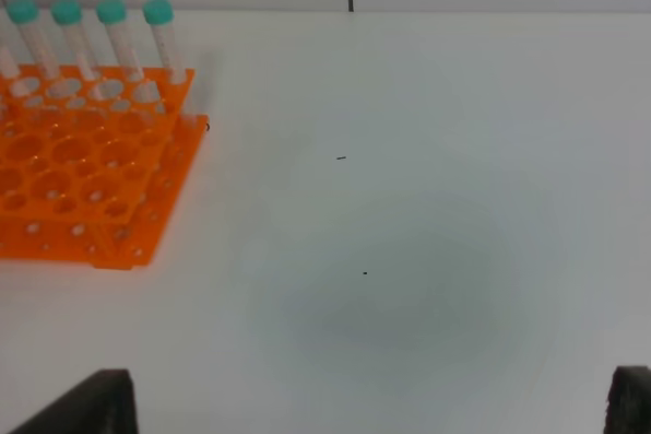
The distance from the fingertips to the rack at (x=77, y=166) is 16.1 inches.
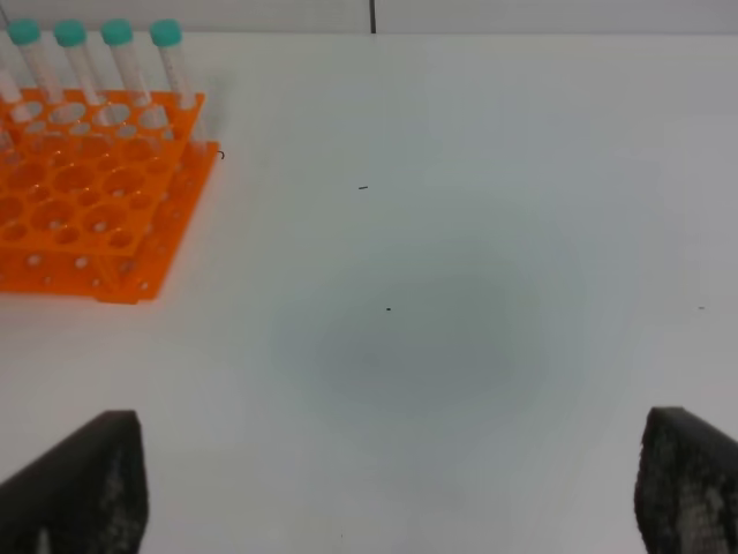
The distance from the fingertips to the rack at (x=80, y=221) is 15.3 inches.
